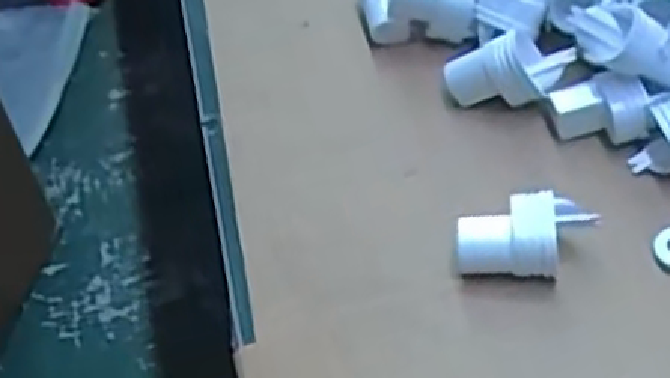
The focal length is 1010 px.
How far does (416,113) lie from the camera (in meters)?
0.520

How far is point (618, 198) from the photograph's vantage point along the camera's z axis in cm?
46.6

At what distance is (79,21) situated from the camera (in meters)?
1.671

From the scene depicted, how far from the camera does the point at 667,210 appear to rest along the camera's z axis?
1.513 ft

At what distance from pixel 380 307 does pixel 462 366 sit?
47 millimetres

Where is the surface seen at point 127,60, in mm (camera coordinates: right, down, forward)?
(-329, -204, 1627)

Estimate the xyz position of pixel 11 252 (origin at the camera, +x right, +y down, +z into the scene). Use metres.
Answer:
(-0.355, 0.069, 1.143)

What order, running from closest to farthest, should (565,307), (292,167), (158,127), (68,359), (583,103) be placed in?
(565,307)
(583,103)
(292,167)
(68,359)
(158,127)

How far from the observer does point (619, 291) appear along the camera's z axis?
43.1cm

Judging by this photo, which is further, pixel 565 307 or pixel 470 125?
pixel 470 125

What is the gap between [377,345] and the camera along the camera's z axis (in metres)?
0.435

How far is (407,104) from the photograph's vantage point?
0.528m

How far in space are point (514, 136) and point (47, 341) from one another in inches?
38.10

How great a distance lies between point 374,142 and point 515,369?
0.158 m

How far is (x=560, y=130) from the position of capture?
19.18 inches

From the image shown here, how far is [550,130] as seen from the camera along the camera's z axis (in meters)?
0.493

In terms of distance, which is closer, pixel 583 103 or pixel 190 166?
pixel 583 103

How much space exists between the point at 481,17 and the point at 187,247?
2.907 ft

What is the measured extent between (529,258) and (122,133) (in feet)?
4.078

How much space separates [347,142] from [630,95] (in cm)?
15.0

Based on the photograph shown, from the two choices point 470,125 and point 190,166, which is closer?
point 470,125

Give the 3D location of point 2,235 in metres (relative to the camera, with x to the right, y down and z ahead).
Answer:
(-0.364, 0.051, 1.140)

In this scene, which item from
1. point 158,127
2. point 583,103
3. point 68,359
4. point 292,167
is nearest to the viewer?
point 583,103
